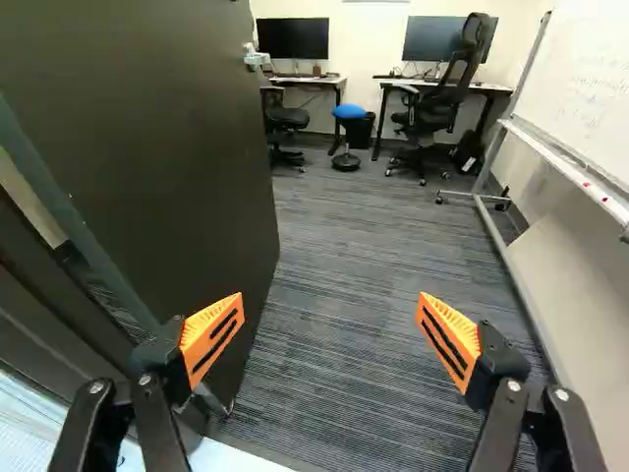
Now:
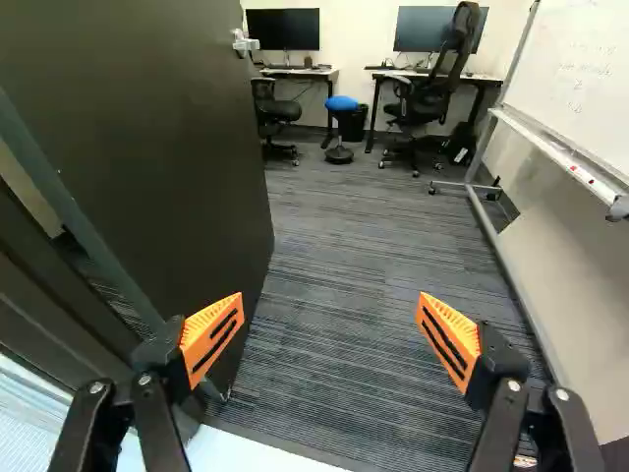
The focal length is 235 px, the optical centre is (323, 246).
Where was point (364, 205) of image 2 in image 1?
[370, 213]
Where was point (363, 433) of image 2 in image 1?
[367, 452]
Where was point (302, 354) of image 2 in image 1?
[307, 367]
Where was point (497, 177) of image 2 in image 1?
[506, 187]
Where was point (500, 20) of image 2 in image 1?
[511, 30]
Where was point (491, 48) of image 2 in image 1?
[501, 58]
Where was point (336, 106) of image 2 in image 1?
[343, 114]
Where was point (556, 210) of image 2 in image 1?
[568, 225]
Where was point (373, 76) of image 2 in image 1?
[381, 85]
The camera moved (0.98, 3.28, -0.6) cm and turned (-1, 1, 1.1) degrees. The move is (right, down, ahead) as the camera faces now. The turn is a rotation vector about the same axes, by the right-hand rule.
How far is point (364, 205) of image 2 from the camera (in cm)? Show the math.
Match in image 1: (370, 213)
Lens distortion: small
Without the rotation = (370, 213) rotated by (1, -1, -1.1) degrees = (365, 208)
Shift in y = 208 - 205 = 3 px, too small to triangulate
Estimated depth: about 188.4 cm
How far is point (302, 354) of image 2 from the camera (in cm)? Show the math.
Match in image 1: (307, 367)
Lens distortion: small
Without the rotation = (307, 367) rotated by (1, -1, -1.1) degrees = (305, 362)
Shift in y = 362 - 354 = 8 px, too small to triangulate
Estimated depth: about 99.0 cm
